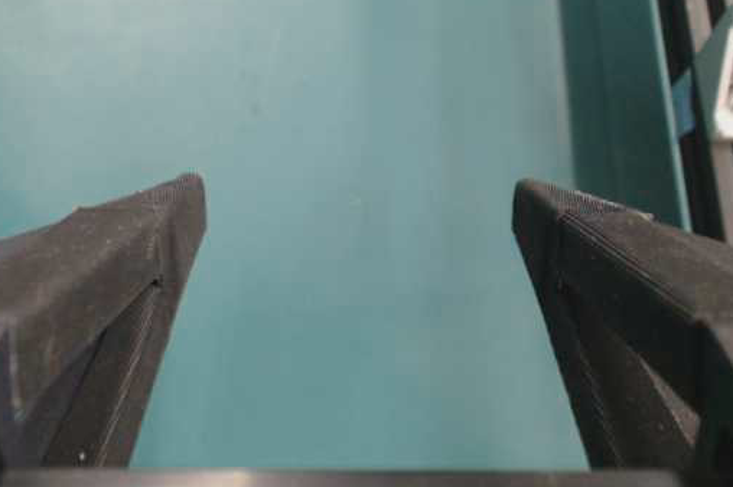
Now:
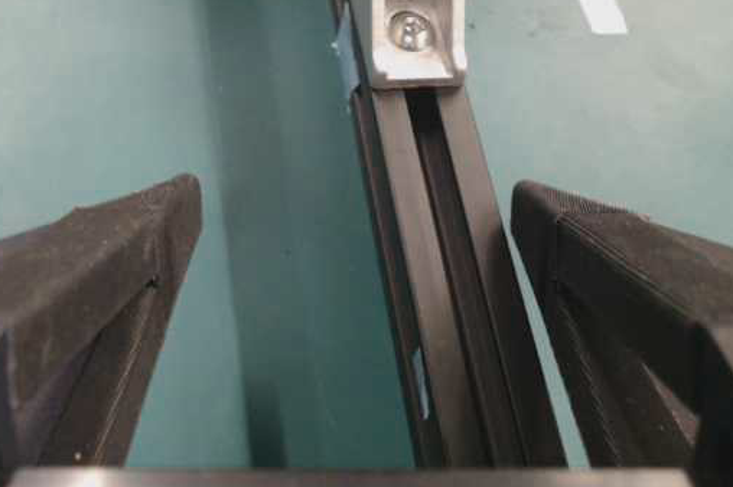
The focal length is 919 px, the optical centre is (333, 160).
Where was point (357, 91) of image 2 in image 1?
[689, 136]
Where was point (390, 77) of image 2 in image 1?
[725, 134]
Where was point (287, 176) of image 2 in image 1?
[618, 184]
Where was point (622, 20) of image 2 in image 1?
out of view
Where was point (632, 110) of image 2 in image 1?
out of view
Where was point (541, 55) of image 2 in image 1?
out of view
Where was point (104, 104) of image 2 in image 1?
[487, 114]
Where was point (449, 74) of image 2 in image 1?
out of view
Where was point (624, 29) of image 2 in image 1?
out of view
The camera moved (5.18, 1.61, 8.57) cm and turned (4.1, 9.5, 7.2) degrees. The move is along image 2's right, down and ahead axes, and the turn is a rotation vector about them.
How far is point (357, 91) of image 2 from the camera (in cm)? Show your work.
In image 1: (689, 136)
Lens distortion: small
Corrected for the turn = (689, 136) rotated by (-4.1, -9.5, -7.2) degrees = (522, 168)
Shift in x = 522 − 357 = 165 px
Pixels from centre = 522 − 333 = 189 px
Depth = (focal length × move right − pixels from centre × move ahead) ÷ shift = (919 × 5.18 − 189 × 8.57) ÷ 165 = (4760.42 − 1619.73) ÷ 165 = 3140.69 ÷ 165 = 19.0 cm
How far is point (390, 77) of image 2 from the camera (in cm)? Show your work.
In image 1: (725, 134)
Lens distortion: small
Corrected for the turn = (725, 134) rotated by (-4.1, -9.5, -7.2) degrees = (553, 162)
Shift in x = 553 − 390 = 163 px
Pixels from centre = 553 − 333 = 220 px
Depth = (focal length × move right − pixels from centre × move ahead) ÷ shift = (919 × 5.18 − 220 × 8.57) ÷ 163 = (4760.42 − 1885.4) ÷ 163 = 2875.02 ÷ 163 = 17.6 cm
